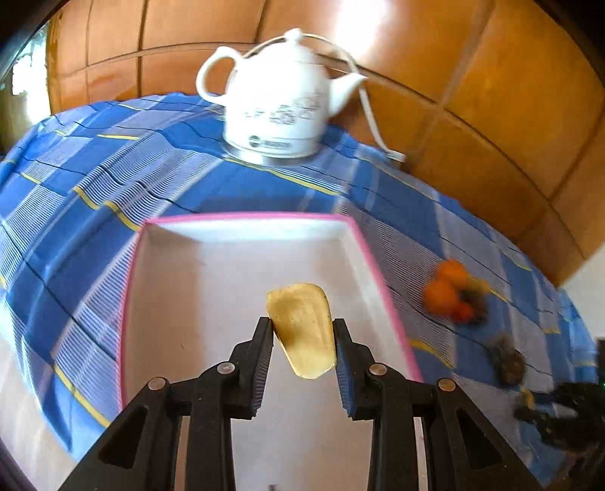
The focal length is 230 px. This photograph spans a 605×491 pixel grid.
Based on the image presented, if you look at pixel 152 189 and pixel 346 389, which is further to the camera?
pixel 152 189

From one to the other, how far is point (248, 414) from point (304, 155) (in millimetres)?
321

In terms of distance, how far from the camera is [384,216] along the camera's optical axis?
28.3cm

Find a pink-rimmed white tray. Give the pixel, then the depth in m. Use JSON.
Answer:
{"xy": [212, 280], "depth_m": 0.175}

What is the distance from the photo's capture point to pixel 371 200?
294 mm

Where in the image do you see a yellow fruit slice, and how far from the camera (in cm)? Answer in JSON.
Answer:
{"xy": [303, 329], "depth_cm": 11.0}

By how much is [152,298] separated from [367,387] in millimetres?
160

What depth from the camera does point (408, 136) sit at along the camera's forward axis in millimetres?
381

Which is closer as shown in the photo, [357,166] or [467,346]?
[467,346]

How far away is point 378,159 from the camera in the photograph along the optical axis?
403mm

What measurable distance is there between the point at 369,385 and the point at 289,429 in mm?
91

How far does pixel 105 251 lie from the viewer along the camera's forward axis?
0.529 feet

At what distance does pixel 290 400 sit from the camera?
13.7cm

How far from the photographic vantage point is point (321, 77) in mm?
230

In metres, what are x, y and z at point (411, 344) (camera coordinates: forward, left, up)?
(0.170, -0.092, -0.067)

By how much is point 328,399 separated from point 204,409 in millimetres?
114

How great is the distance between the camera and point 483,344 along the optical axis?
0.211 m

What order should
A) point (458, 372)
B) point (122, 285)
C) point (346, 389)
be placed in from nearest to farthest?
point (346, 389)
point (122, 285)
point (458, 372)

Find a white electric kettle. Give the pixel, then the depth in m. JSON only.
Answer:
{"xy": [276, 102], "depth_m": 0.229}

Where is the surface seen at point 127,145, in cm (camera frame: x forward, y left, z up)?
(23.2, 24.8, 16.9)
